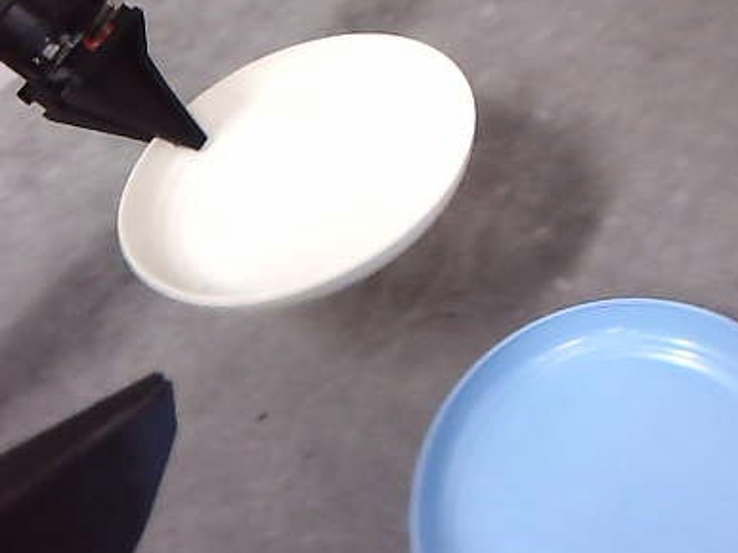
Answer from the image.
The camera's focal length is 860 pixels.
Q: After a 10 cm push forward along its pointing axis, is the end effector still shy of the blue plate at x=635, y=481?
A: Yep
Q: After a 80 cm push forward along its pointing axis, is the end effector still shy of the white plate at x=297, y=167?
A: Nope
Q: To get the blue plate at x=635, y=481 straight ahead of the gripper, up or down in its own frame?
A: For pointing at the blue plate at x=635, y=481, the required vertical shift in the gripper frame is down.
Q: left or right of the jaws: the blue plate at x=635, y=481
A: Right, that's it.
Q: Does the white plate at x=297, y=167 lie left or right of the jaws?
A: Pretty sure it's left.
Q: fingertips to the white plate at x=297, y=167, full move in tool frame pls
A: The gripper should go 10.6 cm to the left, 8.6 cm down and 34.2 cm forward.
